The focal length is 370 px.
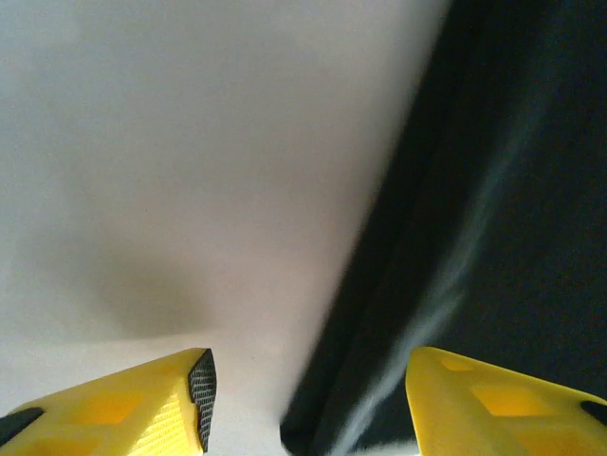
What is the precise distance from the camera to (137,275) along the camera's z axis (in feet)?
0.28

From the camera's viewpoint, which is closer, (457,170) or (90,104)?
(90,104)

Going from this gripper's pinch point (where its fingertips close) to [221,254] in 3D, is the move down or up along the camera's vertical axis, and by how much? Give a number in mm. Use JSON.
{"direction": "up", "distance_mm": 29}

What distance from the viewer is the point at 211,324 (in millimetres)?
104

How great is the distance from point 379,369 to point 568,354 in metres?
0.09

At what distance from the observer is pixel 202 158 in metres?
0.07

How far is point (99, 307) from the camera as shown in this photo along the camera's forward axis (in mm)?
90

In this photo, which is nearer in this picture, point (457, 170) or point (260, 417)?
point (457, 170)

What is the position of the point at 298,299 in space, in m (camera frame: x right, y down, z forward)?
(-0.002, 0.020, 0.106)

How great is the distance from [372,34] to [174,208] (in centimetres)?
5.0

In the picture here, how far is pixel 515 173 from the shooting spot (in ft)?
0.32

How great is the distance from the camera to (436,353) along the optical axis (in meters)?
0.08

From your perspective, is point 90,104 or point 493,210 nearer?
point 90,104

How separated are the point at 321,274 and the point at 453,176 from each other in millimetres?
42

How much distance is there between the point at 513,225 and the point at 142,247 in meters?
0.10

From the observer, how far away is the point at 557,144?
0.312 feet

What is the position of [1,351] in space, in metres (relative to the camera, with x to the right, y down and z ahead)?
(-0.075, 0.031, 0.091)

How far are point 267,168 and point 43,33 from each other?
0.135 feet

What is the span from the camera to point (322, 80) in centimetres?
6.7

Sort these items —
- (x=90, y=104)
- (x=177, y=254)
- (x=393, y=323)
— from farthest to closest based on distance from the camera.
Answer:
(x=393, y=323), (x=177, y=254), (x=90, y=104)

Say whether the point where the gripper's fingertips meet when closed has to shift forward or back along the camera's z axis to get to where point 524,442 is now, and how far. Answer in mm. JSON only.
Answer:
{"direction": "back", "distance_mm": 36}

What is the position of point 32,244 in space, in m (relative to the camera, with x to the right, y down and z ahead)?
(-0.055, 0.003, 0.074)

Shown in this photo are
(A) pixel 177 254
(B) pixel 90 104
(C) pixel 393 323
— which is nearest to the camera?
(B) pixel 90 104

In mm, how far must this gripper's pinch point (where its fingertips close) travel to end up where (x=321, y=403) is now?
59

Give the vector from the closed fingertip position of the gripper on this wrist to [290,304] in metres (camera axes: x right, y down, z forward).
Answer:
(-0.005, -0.013, 0.013)

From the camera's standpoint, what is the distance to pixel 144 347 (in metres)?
0.10

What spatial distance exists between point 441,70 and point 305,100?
2.8 centimetres
